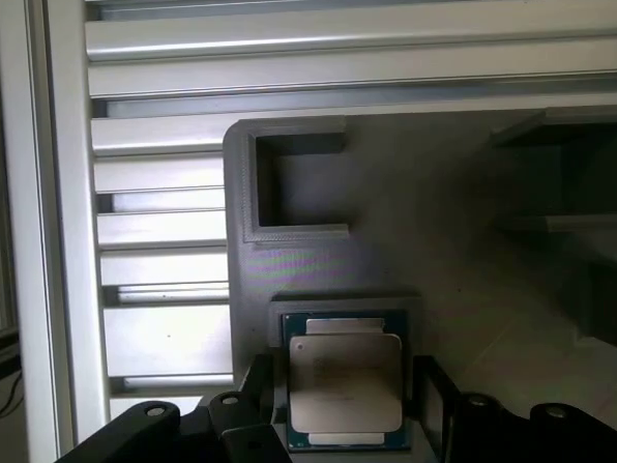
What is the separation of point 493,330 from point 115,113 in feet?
0.59

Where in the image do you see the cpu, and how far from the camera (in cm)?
(346, 391), 14.7 cm

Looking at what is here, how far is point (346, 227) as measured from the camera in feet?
0.40

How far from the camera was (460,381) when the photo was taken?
0.16 meters

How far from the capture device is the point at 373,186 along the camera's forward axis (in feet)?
0.53

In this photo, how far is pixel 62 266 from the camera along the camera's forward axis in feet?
0.57

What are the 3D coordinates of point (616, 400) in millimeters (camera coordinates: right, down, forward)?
(124, 68, 160)

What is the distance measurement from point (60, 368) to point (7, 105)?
112 millimetres

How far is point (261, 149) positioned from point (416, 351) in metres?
0.09

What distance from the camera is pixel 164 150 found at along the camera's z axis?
170mm

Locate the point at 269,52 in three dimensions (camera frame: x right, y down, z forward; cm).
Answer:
(-1.6, -7.3, 16.8)

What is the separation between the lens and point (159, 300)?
174 millimetres

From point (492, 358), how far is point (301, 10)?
0.528 feet

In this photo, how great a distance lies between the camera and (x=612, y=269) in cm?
14.5

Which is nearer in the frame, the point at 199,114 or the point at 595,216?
the point at 595,216

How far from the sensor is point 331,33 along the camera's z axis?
165 mm
